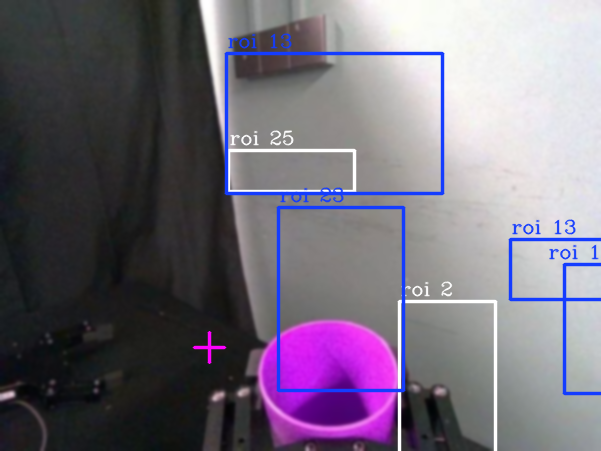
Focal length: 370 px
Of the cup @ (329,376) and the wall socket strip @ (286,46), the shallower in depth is the cup.
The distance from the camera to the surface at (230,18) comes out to 88 cm.
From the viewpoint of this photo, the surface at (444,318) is 73 cm away.
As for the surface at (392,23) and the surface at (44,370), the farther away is the surface at (392,23).
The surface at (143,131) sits 88 cm from the camera.
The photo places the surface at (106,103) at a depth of 82 cm.
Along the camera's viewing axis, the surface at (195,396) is 52 cm out.
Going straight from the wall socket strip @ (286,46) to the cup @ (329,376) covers 76 cm.
